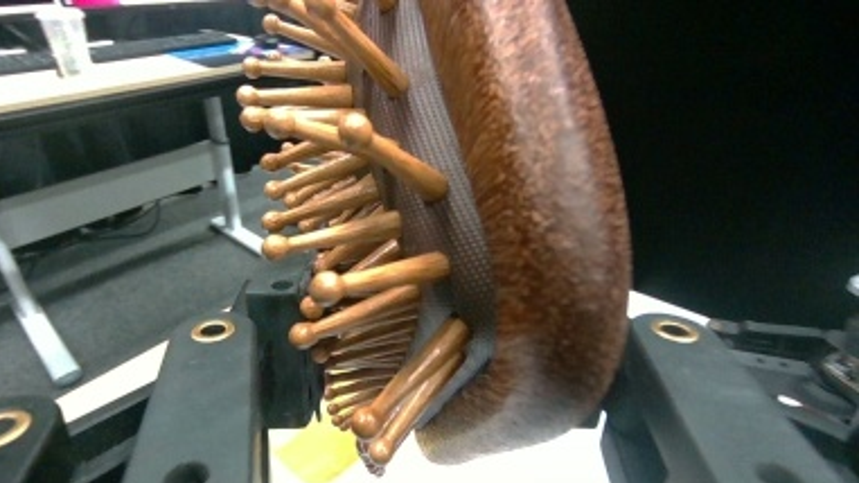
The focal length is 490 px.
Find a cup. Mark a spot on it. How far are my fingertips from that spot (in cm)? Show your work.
Where the fingertips would meet: pixel (402, 249), depth ~ 10.8 cm
Cup: pixel (71, 39), depth ~ 105.6 cm
Ahead = object depth - fingertip depth = 105.6 - 10.8 = 94.8 cm
Right of the fingertips ~ -68.0 cm
Down from the fingertips ~ -50.0 cm
Straight-line distance = sqrt(ahead**2 + right**2 + down**2) = sqrt(94.8**2 + (-68.0)**2 + (-50.0)**2) = 126.9 cm
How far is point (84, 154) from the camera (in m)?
1.757
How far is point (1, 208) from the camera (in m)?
1.377
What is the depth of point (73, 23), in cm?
104.8
